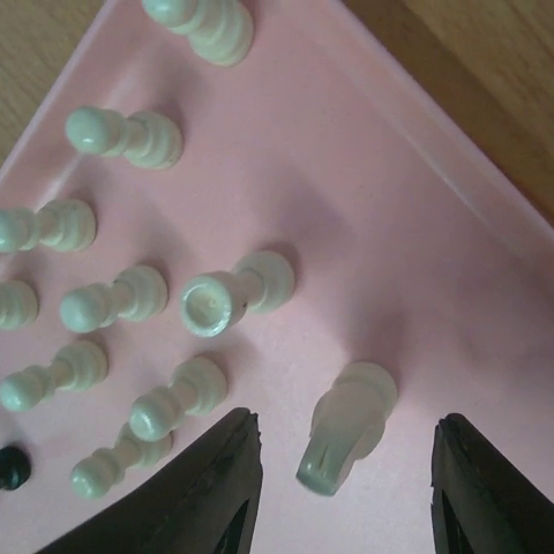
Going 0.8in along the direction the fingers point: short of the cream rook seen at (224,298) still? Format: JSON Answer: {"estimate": false}
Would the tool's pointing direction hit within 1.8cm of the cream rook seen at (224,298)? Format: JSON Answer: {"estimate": false}
